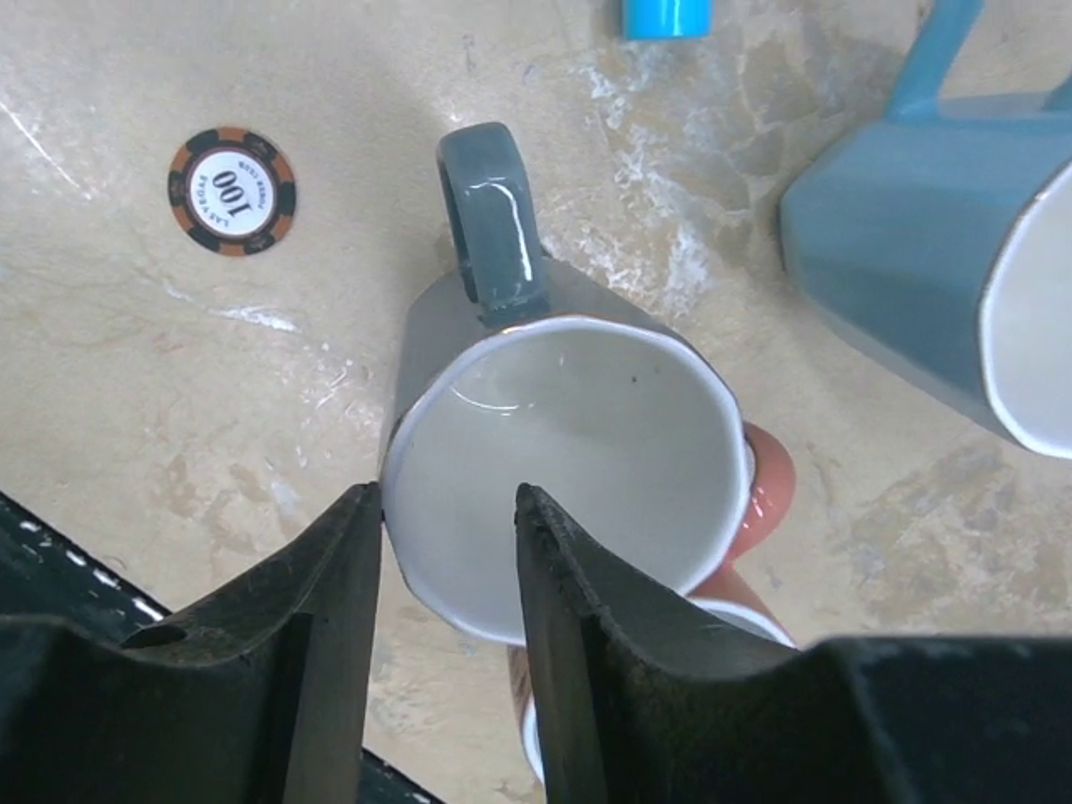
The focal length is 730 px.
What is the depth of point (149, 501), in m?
0.274
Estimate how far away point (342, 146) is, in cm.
23.1
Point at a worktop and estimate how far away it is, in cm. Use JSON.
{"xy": [66, 436], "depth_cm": 26.0}
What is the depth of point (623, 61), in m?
0.229
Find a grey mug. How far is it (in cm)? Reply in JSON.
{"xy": [570, 454], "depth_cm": 18.8}
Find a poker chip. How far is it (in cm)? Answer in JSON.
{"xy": [231, 191], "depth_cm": 23.1}
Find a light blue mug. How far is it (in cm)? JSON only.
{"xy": [903, 220], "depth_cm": 17.8}
